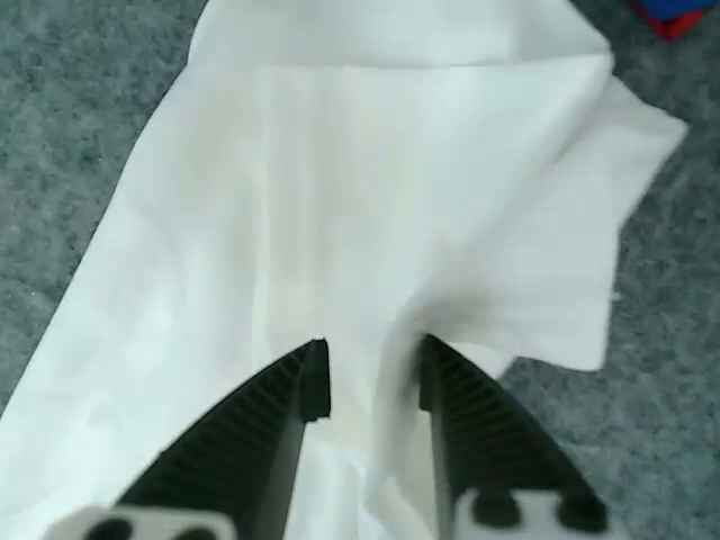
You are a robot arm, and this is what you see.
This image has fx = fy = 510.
Seen from the camera, the spot at [615, 188] lies at a depth of fifteen centimetres.
In this image, the depth of the spot at [471, 523] is roughly seven centimetres.
The spot at [695, 434] sits seventeen centimetres from the camera.
The estimated depth of the spot at [92, 45] from the camera is sixteen centimetres.
Comparing the spot at [371, 75] and the spot at [83, 299], the smaller distance from the camera belongs to the spot at [371, 75].
Measured point to point, the spot at [615, 188] and the spot at [471, 523] are eleven centimetres apart.
In camera coordinates, the spot at [124, 30] has a depth of sixteen centimetres.
